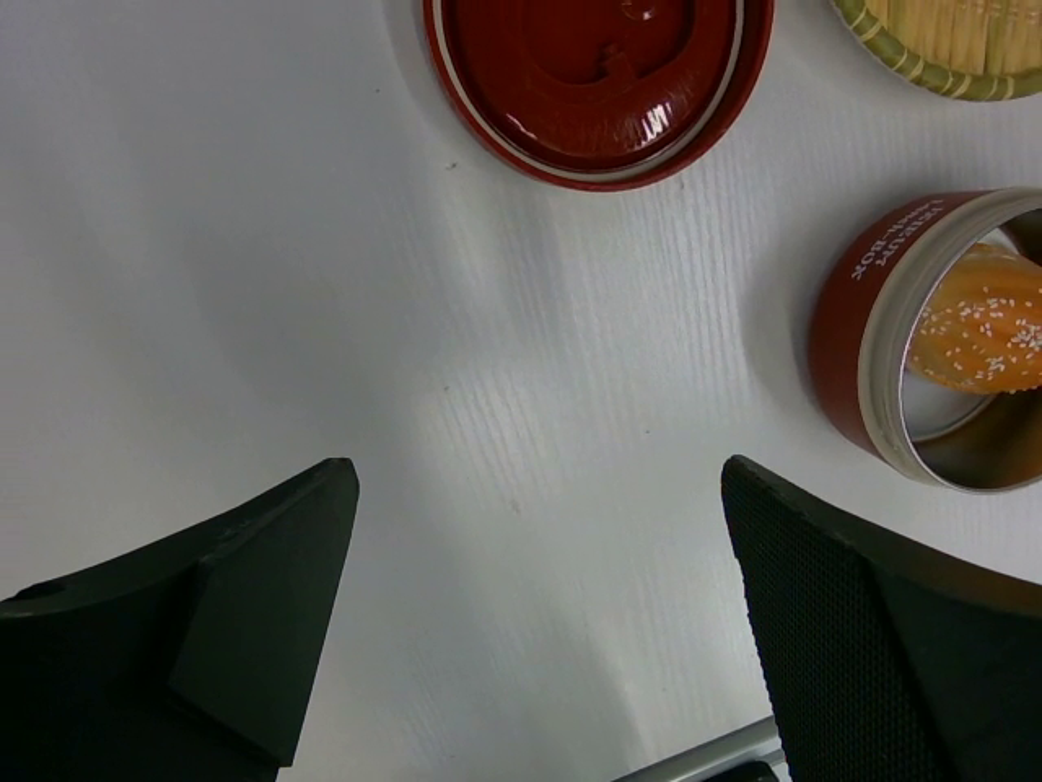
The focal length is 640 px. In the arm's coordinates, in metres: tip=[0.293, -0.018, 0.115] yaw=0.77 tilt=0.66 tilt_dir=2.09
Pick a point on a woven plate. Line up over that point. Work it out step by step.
Woven plate: at (967, 49)
Where the gripper would land: (485, 380)
Gap right in the picture ≈ 0.178 m
Gap up in the picture ≈ 0.121 m
Picture right, in the arm's axes = (cos(yaw), sin(yaw)) = (cos(0.77), sin(0.77)) = (0.718, 0.696)
Picture up, in the arm's axes = (-sin(yaw), cos(yaw)) = (-0.696, 0.718)
Move = gap right × picture right + gap up × picture up = 0.178 × (0.718, 0.696) + 0.121 × (-0.696, 0.718) = (0.044, 0.211) m
Target = tip + move = (0.293, -0.018) + (0.044, 0.211) = (0.337, 0.193) m
Distance to move = √(0.044² + 0.211²) = 0.216 m
Lined up before the move (within 0.02 m)? 0.216 ≥ 0.02, so no
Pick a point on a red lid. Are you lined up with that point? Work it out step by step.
Red lid: at (595, 93)
Where the gripper would land: (485, 380)
Gap right in the picture ≈ 0.039 m
Gap up in the picture ≈ 0.102 m
Picture right, in the arm's axes = (cos(yaw), sin(yaw)) = (cos(0.77), sin(0.77)) = (0.718, 0.696)
Picture up, in the arm's axes = (-sin(yaw), cos(yaw)) = (-0.696, 0.718)
Move = gap right × picture right + gap up × picture up = 0.039 × (0.718, 0.696) + 0.102 × (-0.696, 0.718) = (-0.043, 0.100) m
Target = tip + move = (0.293, -0.018) + (-0.043, 0.100) = (0.250, 0.082) m
Distance to move = √((-0.043)² + 0.100²) = 0.109 m
Lined up (within 0.02 m)? 0.109 ≥ 0.02, so no
